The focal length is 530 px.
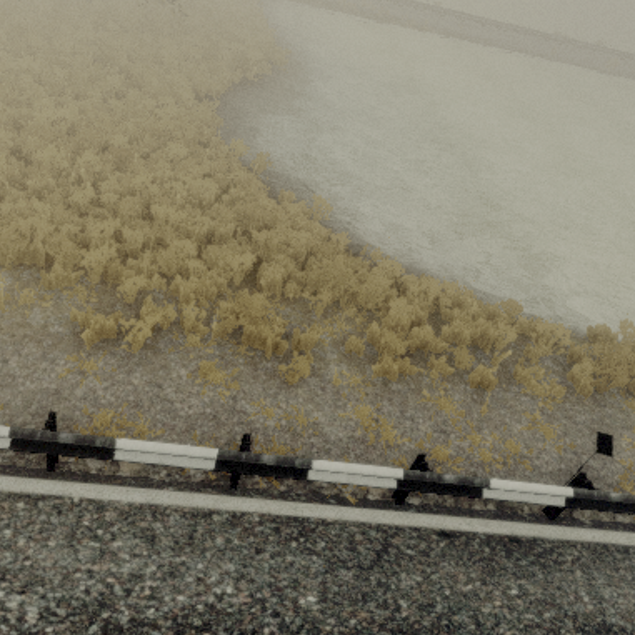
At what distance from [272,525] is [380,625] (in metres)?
1.36

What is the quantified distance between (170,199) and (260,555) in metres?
7.08

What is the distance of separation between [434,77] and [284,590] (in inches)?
937

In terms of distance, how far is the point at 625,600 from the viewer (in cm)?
677

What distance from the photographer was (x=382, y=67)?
22.9m

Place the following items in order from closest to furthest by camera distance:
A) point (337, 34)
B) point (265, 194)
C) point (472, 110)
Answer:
point (265, 194), point (472, 110), point (337, 34)

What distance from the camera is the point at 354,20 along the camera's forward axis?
2913 centimetres

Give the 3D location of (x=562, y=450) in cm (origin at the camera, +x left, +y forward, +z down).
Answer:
(-347, 843, 182)

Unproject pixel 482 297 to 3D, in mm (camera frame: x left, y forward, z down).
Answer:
(-3307, 11242, -491)

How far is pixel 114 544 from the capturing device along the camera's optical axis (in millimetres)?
5515

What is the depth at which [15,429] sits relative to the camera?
16.9 feet

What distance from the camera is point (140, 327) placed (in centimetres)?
772

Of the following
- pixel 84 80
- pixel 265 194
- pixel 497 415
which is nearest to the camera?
pixel 497 415

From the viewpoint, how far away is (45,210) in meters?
8.73

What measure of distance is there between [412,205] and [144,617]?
10939 mm

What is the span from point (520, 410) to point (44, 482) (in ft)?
22.0

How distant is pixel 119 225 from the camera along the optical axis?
8.85 meters

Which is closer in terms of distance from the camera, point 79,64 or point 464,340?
point 464,340

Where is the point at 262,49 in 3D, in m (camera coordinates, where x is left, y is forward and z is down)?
(2.06, 18.64, -10.11)

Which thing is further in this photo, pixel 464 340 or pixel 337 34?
pixel 337 34

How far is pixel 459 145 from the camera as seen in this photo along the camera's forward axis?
706 inches

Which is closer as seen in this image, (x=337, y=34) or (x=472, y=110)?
(x=472, y=110)

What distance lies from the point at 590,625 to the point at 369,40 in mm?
26629
